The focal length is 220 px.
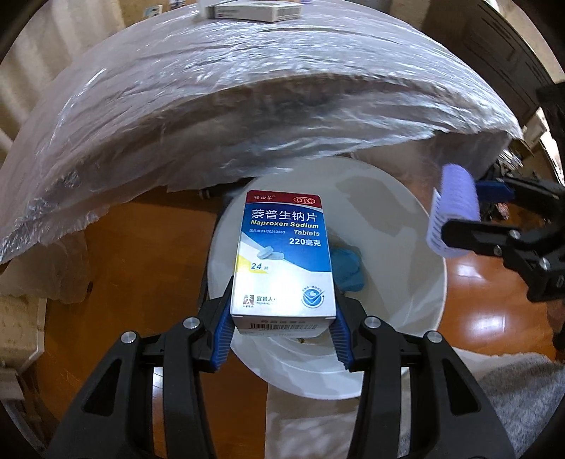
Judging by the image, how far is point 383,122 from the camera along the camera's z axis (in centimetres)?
10.2

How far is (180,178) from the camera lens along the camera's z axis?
0.085m

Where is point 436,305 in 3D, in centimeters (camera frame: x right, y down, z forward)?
(18.0, 8.4, 19.1)

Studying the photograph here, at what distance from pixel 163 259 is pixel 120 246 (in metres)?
0.296

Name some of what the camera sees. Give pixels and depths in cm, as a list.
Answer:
- medicine box (284, 258): 10.4 cm

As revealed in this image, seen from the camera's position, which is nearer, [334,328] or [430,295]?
[334,328]

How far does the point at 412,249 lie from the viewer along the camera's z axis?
9.97 inches

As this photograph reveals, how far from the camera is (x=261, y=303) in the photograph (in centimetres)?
9.1

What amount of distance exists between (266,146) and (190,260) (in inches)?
37.70

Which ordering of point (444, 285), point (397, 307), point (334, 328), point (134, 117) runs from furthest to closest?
point (397, 307), point (444, 285), point (334, 328), point (134, 117)

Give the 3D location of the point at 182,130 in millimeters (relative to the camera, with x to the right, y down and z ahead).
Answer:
(-39, -41, 73)

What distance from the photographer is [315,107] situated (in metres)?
0.090

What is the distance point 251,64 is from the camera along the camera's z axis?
78mm

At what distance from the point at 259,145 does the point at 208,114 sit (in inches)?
1.06

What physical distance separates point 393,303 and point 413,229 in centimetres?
11.9

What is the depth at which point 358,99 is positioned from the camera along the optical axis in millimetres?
93

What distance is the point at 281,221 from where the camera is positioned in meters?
0.115

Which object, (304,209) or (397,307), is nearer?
(304,209)
